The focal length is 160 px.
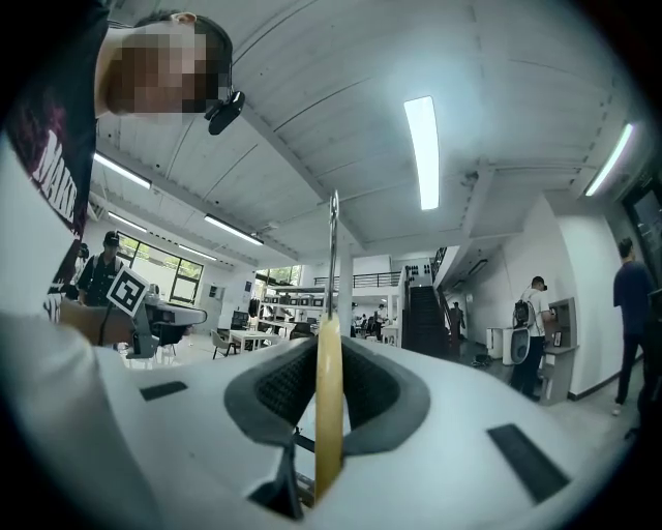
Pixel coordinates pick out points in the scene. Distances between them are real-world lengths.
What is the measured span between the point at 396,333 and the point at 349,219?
337.6cm

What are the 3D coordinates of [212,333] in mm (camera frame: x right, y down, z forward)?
(-1982, 1176, 2107)

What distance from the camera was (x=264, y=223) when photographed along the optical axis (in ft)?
9.224

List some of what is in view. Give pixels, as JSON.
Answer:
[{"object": "hanger", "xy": [327, 414]}]

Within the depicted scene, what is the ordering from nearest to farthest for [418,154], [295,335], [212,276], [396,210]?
1. [418,154]
2. [396,210]
3. [295,335]
4. [212,276]

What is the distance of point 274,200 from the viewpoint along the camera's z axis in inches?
86.12

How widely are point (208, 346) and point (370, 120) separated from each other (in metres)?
5.443

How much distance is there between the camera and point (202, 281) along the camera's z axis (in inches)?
175.33

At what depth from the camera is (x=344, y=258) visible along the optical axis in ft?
11.038

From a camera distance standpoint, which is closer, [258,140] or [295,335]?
[258,140]

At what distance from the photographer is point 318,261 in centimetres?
383.7

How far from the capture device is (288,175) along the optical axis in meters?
1.737

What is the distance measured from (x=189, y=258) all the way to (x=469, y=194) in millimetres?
7333

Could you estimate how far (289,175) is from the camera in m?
1.743

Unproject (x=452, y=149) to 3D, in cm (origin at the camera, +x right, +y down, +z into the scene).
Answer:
(122.5, -115.3, 113.4)

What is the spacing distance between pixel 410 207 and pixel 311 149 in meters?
1.568

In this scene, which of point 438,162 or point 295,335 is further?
point 295,335

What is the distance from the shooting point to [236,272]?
5.431 meters
